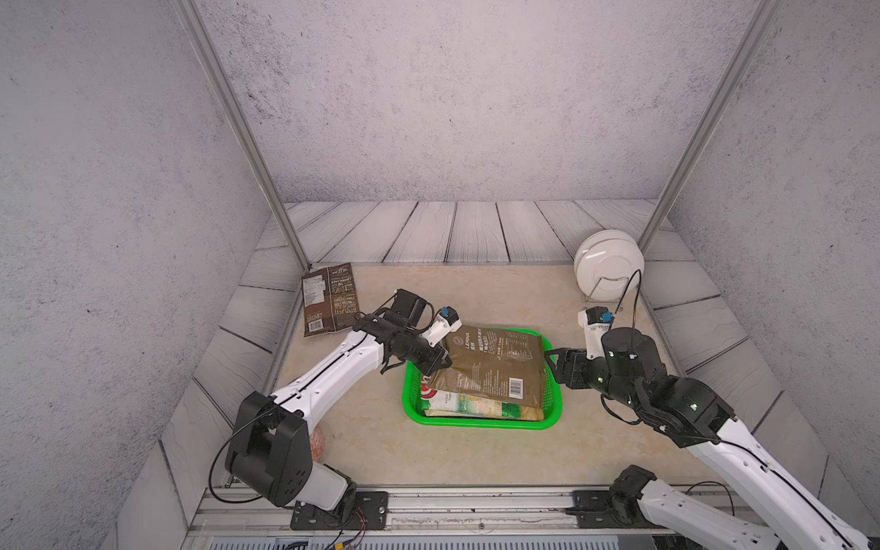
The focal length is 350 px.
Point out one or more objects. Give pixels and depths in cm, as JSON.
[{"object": "dark brown snack bag", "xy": [332, 285], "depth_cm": 115.5}]
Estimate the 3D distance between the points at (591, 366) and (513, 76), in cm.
68.2
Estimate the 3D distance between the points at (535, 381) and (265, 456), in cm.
58.1
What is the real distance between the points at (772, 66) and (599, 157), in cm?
37.0
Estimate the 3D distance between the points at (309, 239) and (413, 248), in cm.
35.6
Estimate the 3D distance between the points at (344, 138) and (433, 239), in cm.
41.7
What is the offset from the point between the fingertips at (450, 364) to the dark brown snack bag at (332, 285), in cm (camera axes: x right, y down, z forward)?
-39.2, -19.0, 34.0
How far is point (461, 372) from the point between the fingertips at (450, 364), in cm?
3.1
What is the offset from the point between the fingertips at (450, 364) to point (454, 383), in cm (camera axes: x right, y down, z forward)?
1.0, 4.4, -0.4
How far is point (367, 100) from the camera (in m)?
0.863
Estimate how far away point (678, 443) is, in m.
0.472
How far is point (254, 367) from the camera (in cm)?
95.8
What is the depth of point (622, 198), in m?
1.072
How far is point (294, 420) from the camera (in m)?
0.426
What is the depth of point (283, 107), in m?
0.872
